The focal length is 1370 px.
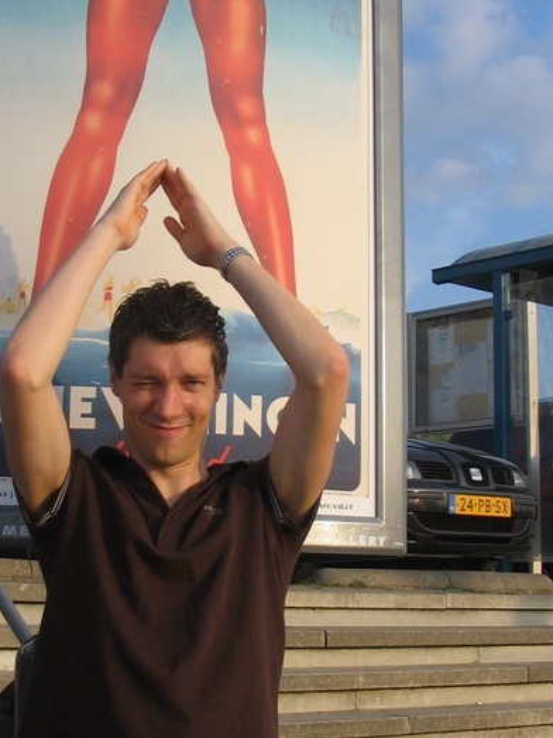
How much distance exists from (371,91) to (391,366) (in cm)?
58

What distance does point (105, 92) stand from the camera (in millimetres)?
2754

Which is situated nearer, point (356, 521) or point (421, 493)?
point (356, 521)

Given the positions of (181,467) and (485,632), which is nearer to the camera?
(181,467)

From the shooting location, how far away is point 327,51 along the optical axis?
2872 mm

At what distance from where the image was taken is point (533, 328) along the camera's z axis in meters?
10.9

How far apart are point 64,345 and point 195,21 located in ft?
3.34

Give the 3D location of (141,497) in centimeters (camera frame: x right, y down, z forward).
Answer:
(-21, 20, 209)

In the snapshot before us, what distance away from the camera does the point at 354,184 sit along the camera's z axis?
2.86 m

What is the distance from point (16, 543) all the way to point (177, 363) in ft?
2.10

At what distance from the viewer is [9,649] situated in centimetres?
521

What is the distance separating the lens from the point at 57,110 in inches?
107

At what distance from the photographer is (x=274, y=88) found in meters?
2.84

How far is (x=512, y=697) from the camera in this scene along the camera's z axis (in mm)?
6759

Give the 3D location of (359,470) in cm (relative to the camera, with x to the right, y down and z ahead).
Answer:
(17, 21, 282)

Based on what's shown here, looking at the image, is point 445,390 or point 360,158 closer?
point 360,158

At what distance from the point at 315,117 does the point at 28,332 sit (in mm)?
1053

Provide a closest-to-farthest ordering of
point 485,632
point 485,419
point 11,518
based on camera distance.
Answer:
1. point 11,518
2. point 485,632
3. point 485,419

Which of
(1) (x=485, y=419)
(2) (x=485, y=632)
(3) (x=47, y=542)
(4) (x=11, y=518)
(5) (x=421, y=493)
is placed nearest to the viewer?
(3) (x=47, y=542)

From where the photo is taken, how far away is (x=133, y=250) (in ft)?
8.74

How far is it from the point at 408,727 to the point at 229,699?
4.07 m

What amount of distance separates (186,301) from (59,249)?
23.6 inches

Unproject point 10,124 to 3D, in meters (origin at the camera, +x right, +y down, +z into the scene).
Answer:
(-0.53, -0.49, 2.71)
